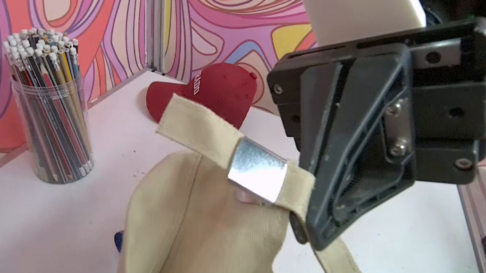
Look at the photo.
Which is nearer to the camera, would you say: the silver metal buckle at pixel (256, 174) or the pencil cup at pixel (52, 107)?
Should be the silver metal buckle.
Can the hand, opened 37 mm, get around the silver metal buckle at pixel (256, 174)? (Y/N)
Y.
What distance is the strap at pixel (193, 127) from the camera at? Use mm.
Close to 117 mm.
